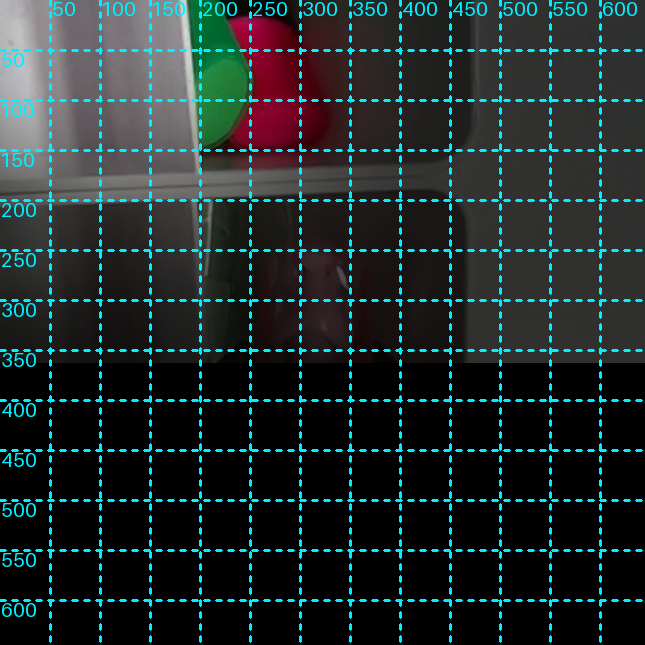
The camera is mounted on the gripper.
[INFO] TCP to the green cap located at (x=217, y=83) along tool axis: 42 mm.
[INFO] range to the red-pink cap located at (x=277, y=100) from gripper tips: 64 mm.
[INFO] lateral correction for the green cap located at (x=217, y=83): Left.
